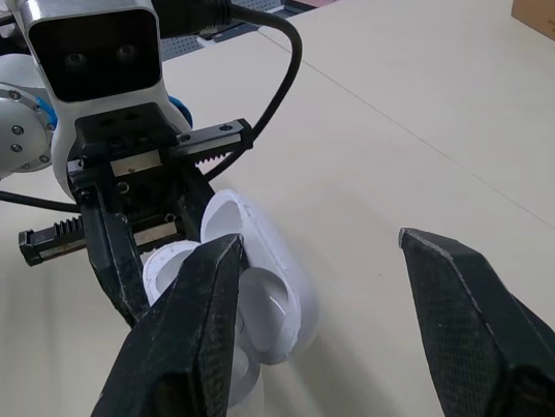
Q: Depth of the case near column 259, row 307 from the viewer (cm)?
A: approx. 9.5 centimeters
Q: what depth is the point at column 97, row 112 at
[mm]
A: approx. 158 millimeters
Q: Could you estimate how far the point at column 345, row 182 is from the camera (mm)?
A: approx. 334 millimeters
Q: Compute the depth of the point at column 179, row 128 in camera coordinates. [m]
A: approx. 0.181 meters
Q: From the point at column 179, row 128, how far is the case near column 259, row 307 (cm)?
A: approx. 11.2 centimeters
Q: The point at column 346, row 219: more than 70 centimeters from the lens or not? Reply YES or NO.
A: NO
